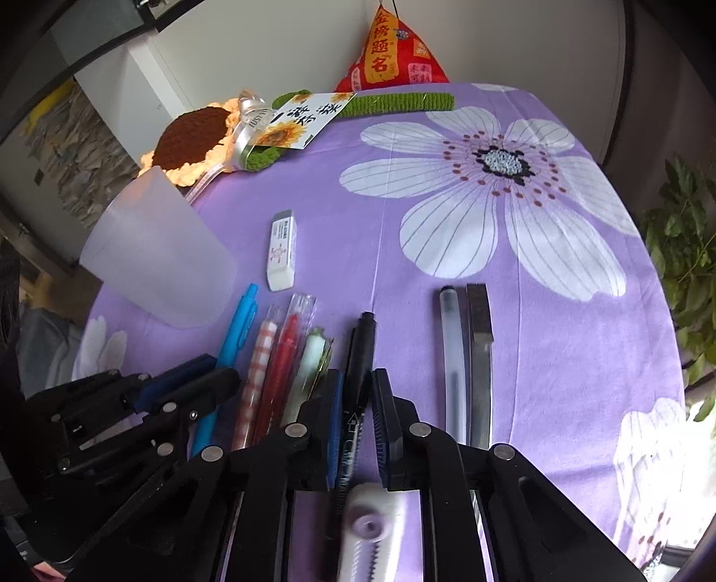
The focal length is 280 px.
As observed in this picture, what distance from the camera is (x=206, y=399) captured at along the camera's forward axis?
4.60 inches

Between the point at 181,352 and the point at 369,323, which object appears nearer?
the point at 369,323

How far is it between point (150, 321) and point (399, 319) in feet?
0.69

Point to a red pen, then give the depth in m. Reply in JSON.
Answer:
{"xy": [282, 358], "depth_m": 0.139}

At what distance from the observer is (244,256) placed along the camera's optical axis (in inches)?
7.67

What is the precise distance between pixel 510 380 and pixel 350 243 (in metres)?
0.12

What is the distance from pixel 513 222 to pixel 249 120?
0.836 feet

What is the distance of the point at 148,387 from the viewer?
0.11m

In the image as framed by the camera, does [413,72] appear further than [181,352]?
Yes

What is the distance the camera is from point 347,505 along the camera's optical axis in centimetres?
9.4

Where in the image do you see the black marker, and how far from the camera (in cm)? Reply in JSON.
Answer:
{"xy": [361, 358], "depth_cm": 12.3}

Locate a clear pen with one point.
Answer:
(452, 348)

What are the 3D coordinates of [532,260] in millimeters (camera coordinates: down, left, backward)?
(-27, -104, -137)

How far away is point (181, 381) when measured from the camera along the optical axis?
12.4 centimetres

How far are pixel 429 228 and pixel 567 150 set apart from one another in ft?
0.60

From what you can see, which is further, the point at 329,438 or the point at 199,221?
the point at 199,221

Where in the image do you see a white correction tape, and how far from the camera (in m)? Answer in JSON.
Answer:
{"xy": [372, 532], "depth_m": 0.082}

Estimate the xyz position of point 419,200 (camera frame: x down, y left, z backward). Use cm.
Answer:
(-7.3, -4.5, -17.8)

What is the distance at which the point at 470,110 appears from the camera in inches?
8.97

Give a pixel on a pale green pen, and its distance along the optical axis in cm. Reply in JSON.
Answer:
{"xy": [313, 363], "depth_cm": 13.4}

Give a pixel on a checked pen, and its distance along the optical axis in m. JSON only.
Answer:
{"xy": [257, 370], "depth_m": 0.139}

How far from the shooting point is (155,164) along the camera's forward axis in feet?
0.81

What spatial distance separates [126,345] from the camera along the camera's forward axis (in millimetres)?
190
